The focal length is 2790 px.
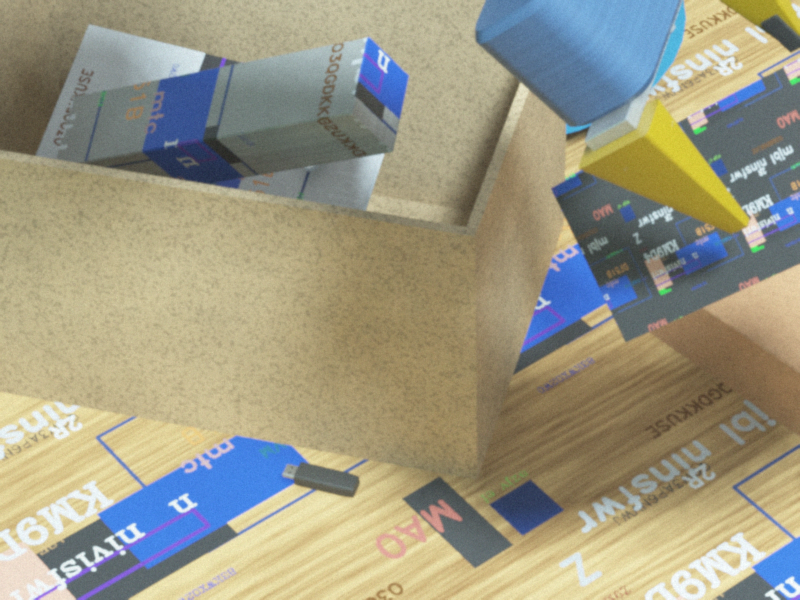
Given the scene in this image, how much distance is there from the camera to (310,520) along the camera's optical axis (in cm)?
141.3

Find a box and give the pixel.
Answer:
(244, 116)

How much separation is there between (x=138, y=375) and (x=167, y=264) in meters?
0.09

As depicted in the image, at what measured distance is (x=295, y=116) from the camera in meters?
1.34

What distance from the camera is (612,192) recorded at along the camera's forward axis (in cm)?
111.8

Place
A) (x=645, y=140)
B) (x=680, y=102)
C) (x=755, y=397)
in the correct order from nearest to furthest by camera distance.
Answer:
(x=645, y=140) → (x=755, y=397) → (x=680, y=102)

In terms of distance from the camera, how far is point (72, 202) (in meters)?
1.37

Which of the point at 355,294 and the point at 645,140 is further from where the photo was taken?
the point at 355,294

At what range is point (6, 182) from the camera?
1371 mm

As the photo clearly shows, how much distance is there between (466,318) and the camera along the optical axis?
135.0cm

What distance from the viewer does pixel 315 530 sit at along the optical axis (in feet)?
4.62

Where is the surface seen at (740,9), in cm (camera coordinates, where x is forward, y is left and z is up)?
(111.4, -13.6, 11.6)

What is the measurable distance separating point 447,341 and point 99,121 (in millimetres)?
215

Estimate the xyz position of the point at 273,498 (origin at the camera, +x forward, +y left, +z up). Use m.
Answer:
(1.424, 0.065, -0.101)

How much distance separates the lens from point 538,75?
3.355ft

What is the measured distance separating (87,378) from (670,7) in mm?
519

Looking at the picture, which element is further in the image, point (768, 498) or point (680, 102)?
point (680, 102)

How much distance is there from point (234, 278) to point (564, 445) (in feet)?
0.66
